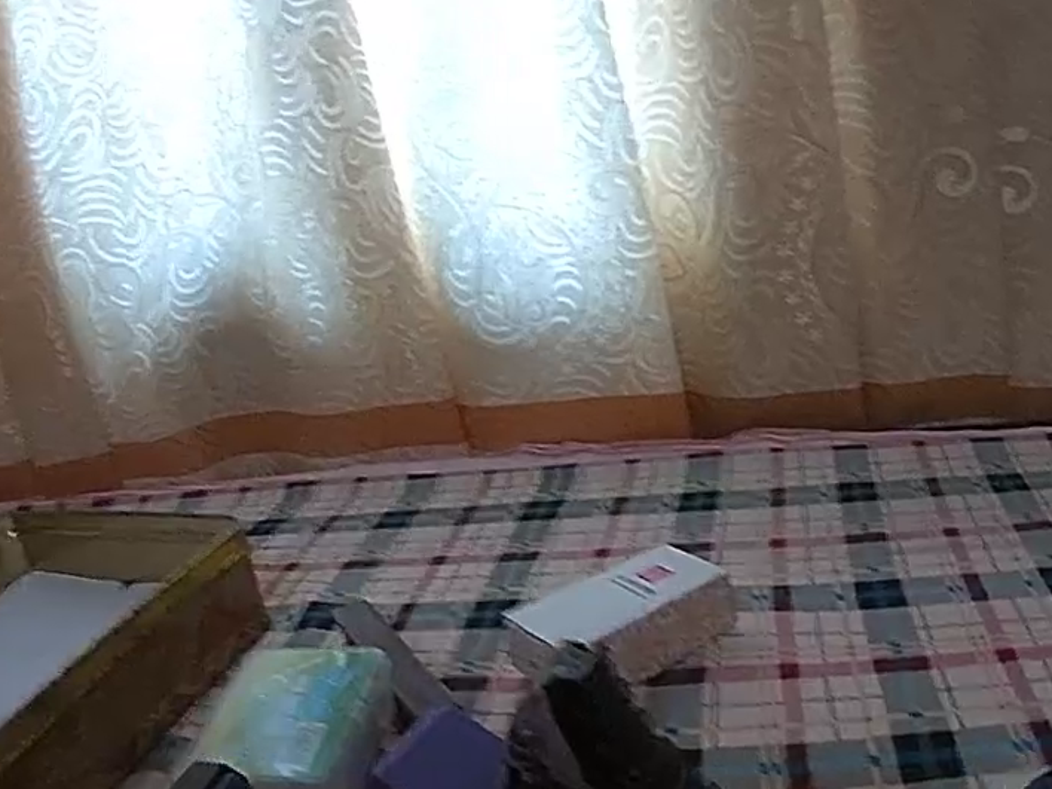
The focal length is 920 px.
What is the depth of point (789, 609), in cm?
36.9
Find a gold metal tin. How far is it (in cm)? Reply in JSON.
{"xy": [76, 719], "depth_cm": 27.6}
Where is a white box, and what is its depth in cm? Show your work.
Pixel: (629, 608)
Opposite edges: (513, 663), (730, 583)
Apparent size = √((730 − 513)² + (663 − 583)²) = 231 px
Physical size ≈ 8.7 cm
Depth = focal length × physical size / apparent size = 920 × 8.7 / 231 = 34.6 cm
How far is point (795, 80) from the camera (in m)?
0.46
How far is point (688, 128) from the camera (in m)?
0.49
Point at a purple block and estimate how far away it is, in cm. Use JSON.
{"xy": [447, 783], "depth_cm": 25.3}
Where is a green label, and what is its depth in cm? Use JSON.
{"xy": [306, 727], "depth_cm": 25.2}
